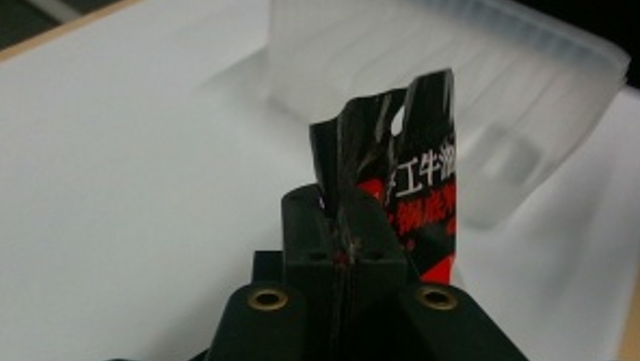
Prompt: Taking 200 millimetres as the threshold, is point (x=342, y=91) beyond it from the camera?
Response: Yes.

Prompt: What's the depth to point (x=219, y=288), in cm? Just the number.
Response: 27

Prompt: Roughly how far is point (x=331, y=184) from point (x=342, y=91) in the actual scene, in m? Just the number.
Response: 0.25

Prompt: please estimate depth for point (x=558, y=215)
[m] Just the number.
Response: 0.36

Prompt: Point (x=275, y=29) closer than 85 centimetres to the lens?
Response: Yes.

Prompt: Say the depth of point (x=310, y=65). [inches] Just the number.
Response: 14

